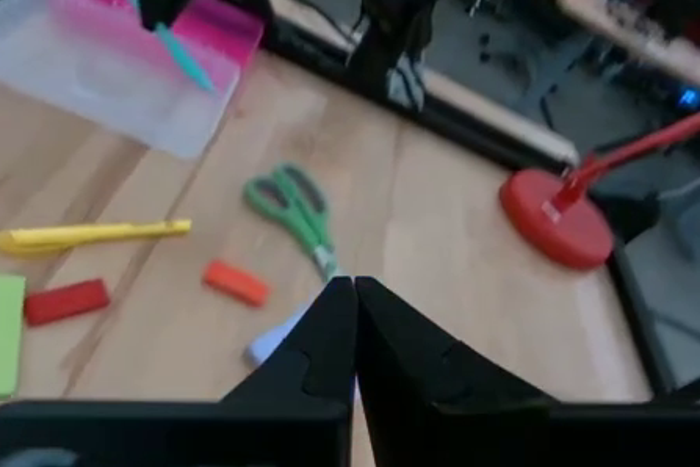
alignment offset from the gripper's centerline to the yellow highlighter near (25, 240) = 0.191 m left and 0.079 m down.
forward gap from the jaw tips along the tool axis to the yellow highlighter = 0.207 m.
